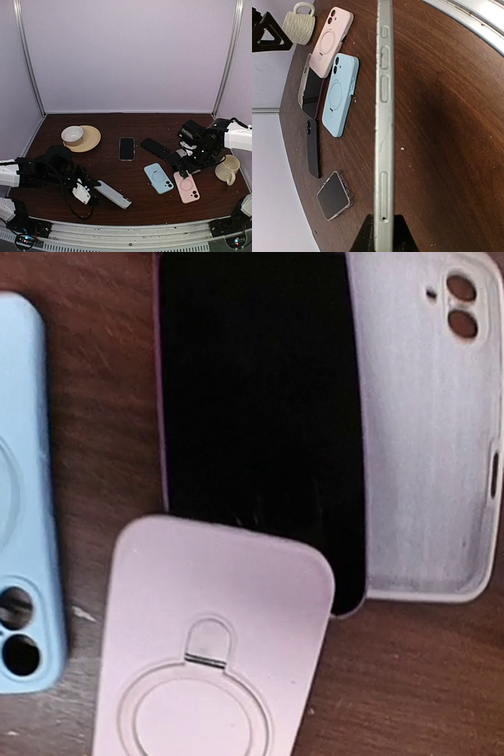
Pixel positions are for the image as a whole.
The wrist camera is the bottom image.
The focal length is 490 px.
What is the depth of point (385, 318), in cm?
16.9
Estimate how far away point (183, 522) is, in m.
0.160
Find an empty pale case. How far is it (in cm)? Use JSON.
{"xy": [432, 416], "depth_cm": 17.6}
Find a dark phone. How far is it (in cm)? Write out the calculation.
Position in the image: (258, 416)
Edge pixels: (159, 426), (360, 420)
Size in pixels = sqrt((360 - 159)^2 + (426 - 420)^2) = 201 px
True size: about 7.0 cm
Depth = focal length * true size / size in pixels = 490 * 7.0 / 201 = 17.1 cm
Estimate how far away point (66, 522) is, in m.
0.174
